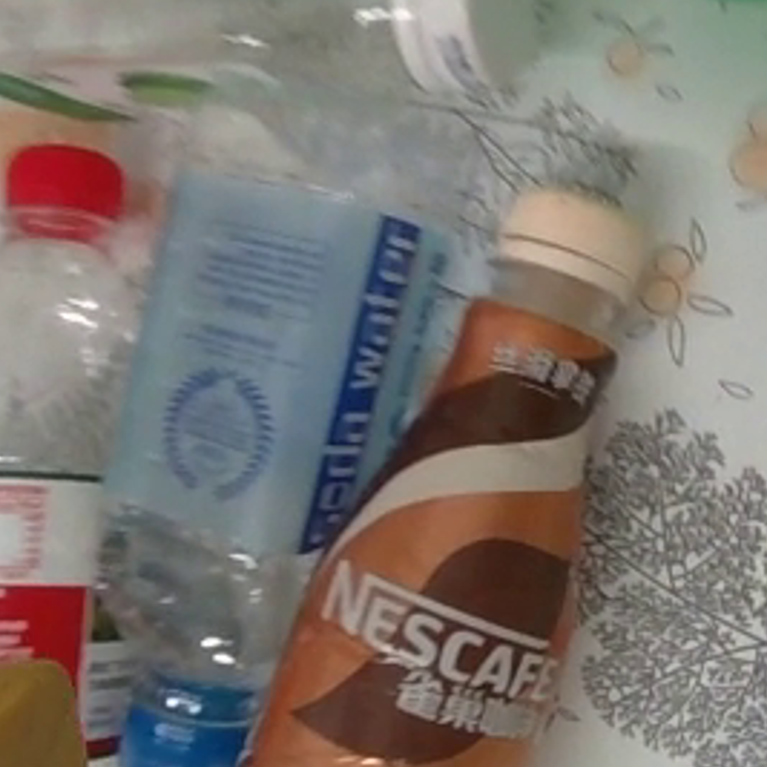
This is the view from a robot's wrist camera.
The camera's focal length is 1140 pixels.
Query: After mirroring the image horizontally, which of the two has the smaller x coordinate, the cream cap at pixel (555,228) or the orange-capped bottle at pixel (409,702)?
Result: The cream cap
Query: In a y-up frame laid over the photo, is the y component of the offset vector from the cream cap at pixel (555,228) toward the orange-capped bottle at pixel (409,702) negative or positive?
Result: Negative
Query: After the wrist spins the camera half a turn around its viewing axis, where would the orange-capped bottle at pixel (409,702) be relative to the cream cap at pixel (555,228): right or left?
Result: Right
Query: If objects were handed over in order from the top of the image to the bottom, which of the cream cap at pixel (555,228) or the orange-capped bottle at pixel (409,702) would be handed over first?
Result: The cream cap
